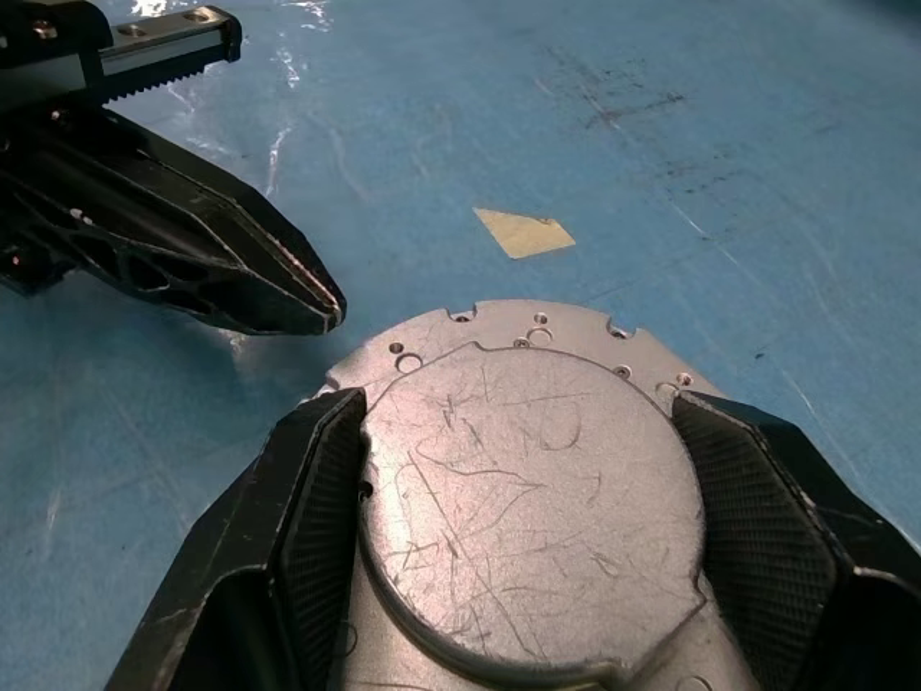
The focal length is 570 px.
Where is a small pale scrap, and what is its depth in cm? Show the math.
Position in the image: (525, 236)
Opposite edges: (491, 232), (572, 244)
Apparent size = √((572 - 491)² + (244 - 232)²) = 82 px
Physical size ≈ 2.8 cm
Depth = focal length · physical size / apparent size = 570 · 2.8 / 82 = 19.5 cm
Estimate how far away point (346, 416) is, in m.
0.090
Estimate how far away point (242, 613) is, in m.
0.061
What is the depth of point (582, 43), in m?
0.275
